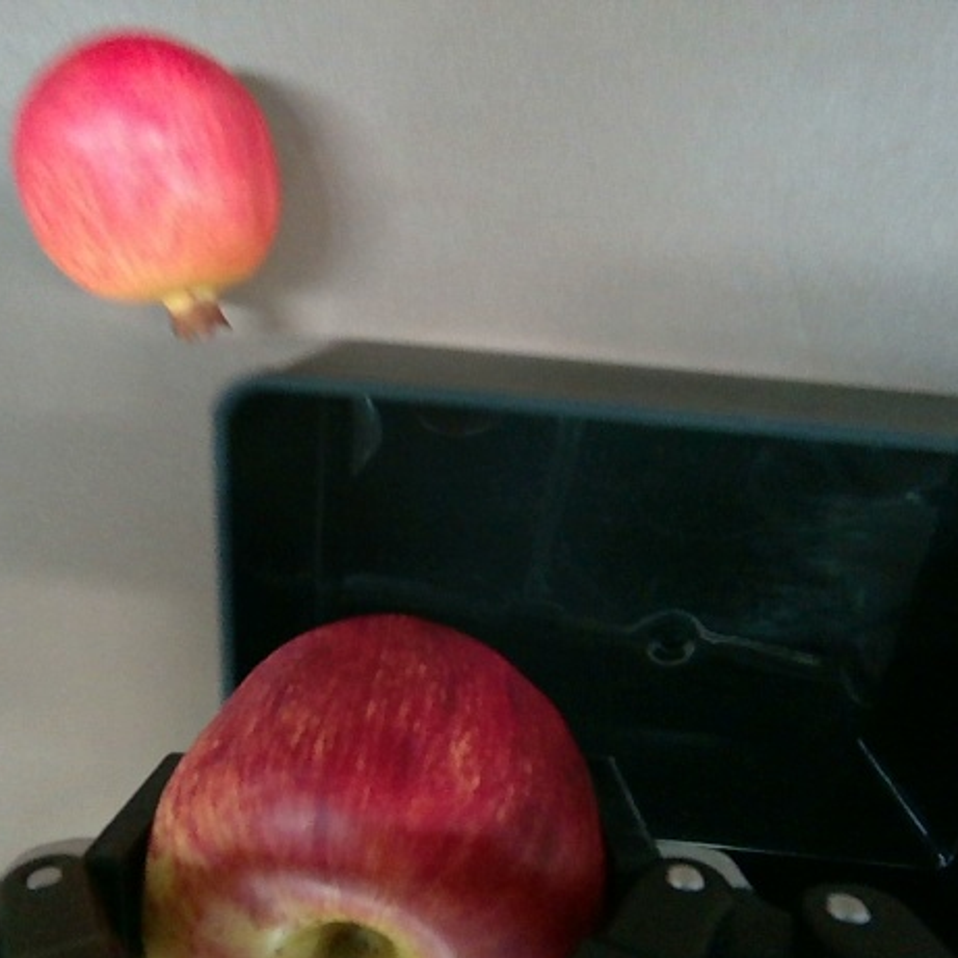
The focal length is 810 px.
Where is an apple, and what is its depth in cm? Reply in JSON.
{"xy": [379, 830], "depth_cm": 10.6}
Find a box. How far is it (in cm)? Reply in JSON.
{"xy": [799, 607], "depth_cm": 32.6}
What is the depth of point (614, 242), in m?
0.281
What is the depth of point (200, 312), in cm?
25.9
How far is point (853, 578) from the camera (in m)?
0.319
